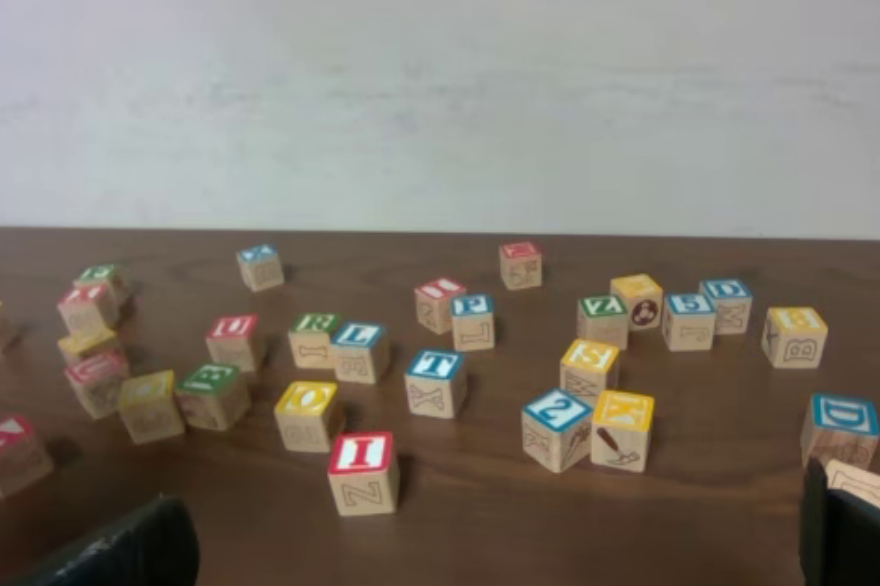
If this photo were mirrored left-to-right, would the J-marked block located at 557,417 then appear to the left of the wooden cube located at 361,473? yes
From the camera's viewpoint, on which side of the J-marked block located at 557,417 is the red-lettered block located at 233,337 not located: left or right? right
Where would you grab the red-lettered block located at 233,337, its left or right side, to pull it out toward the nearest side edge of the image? left
